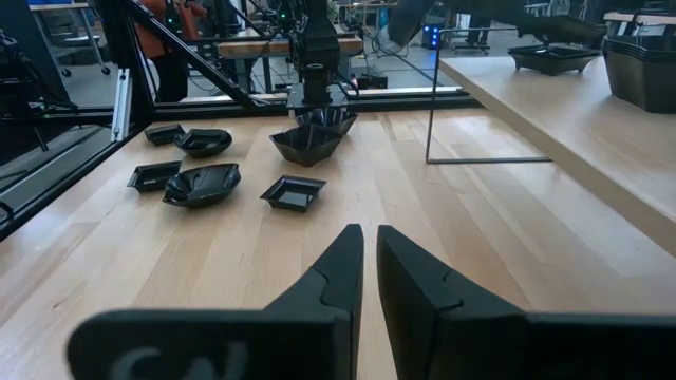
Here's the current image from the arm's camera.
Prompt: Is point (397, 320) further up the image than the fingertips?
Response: no

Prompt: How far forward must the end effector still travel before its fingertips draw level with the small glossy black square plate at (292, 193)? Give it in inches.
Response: 12.1 in

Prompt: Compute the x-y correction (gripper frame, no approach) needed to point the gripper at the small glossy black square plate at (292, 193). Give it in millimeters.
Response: left 68 mm and down 98 mm

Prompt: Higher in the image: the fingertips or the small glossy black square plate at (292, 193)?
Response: the small glossy black square plate at (292, 193)

